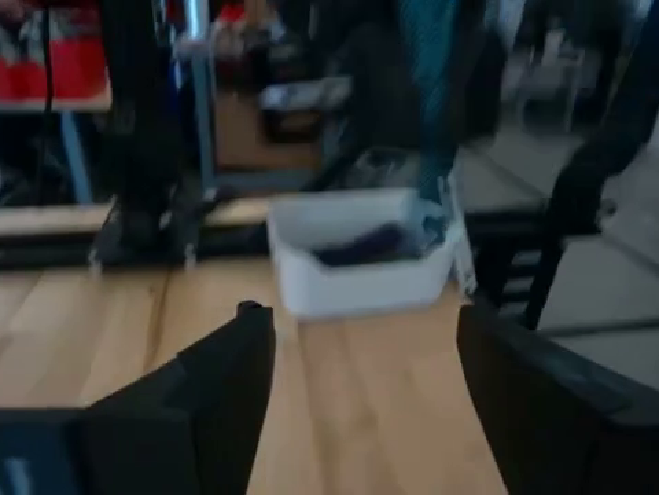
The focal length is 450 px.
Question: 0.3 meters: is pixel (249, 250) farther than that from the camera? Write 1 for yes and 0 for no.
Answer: 1

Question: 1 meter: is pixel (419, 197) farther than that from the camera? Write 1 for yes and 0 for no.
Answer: 0

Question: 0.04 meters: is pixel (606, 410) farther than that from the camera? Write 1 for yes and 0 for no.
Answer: 1

